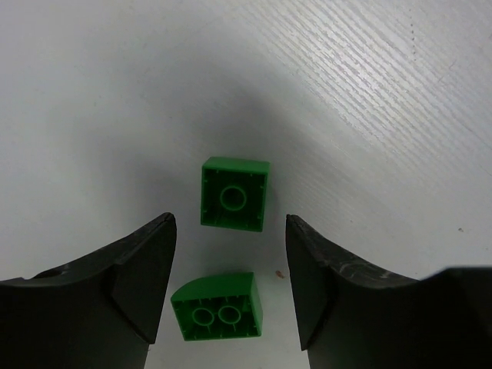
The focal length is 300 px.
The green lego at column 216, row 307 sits 59 mm from the gripper's fingertips.
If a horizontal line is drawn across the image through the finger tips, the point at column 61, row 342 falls below it.
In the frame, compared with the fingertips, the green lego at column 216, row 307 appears lower.
